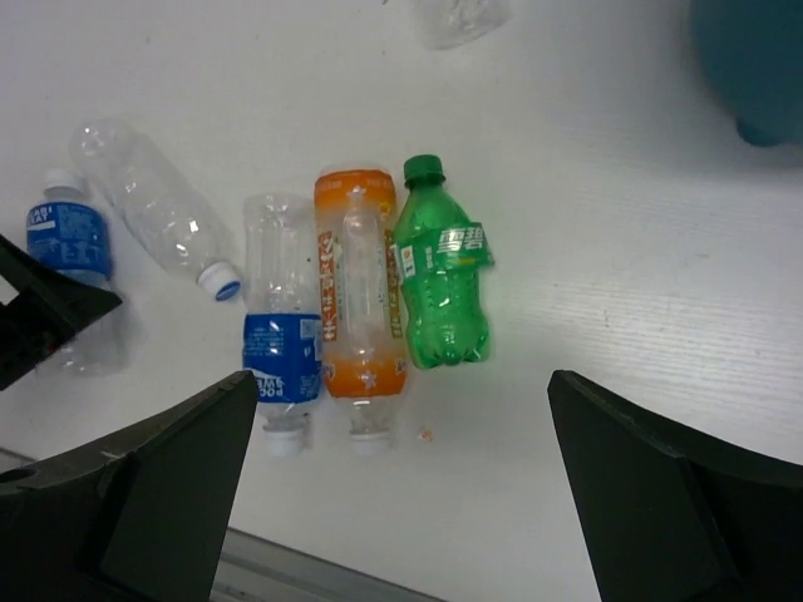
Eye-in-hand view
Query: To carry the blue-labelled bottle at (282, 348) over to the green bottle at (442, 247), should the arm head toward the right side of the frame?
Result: yes
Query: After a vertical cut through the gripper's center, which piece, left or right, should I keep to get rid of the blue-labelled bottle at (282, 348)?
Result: right
